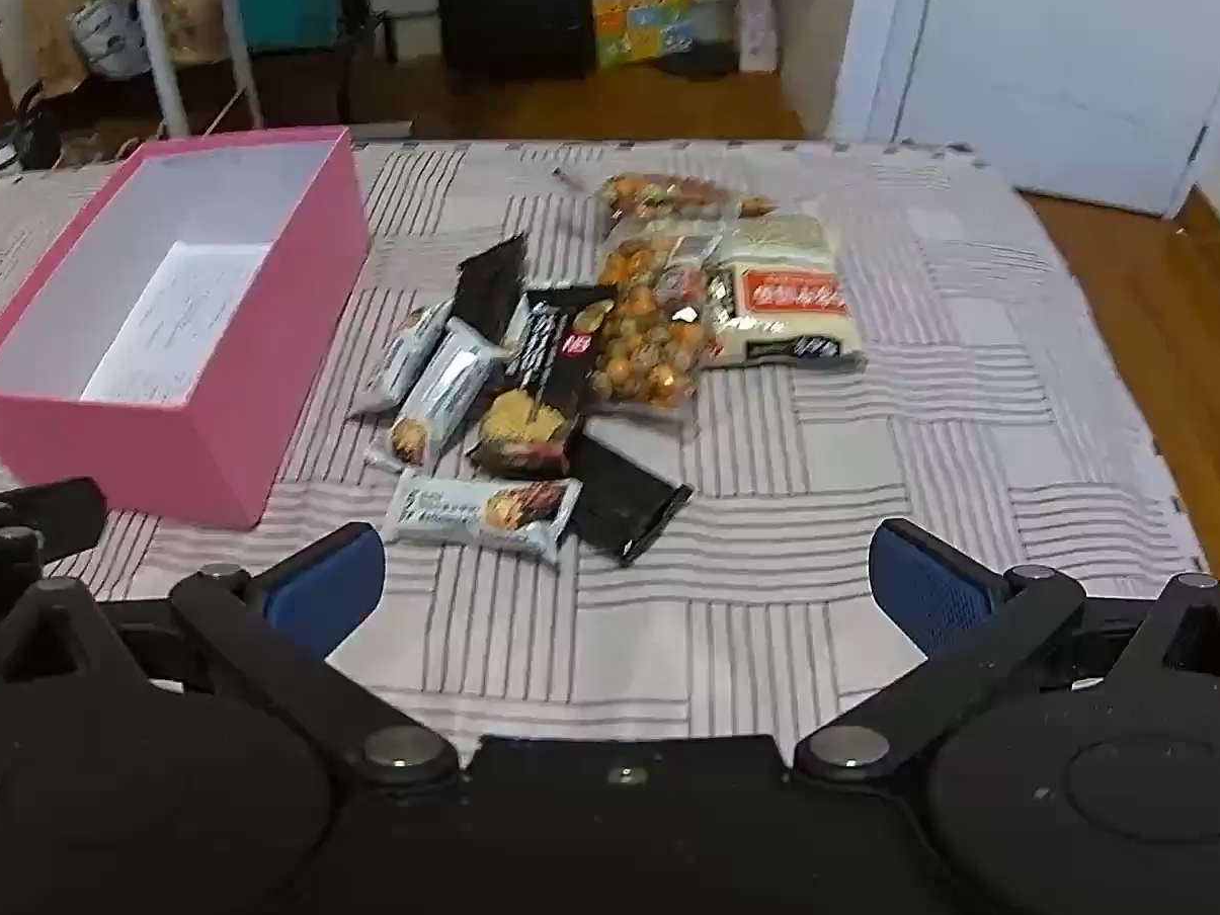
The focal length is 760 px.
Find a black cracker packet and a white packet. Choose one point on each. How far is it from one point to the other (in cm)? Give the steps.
Black cracker packet: pixel (621, 513), depth ~ 37.6 cm
White packet: pixel (513, 517), depth ~ 36.3 cm
Gap across the image ~ 5.3 cm
Depth gap = 37.6 - 36.3 = 1.3 cm
Straight-line distance = sqrt(gap across the image**2 + depth gap**2) = sqrt(5.3**2 + 1.3**2) = 5.5 cm
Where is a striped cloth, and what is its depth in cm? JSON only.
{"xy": [991, 422], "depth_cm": 46.1}
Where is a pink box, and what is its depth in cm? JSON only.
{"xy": [154, 357], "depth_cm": 49.1}
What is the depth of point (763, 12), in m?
1.784
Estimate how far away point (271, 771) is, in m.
0.048
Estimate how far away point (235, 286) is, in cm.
54.9
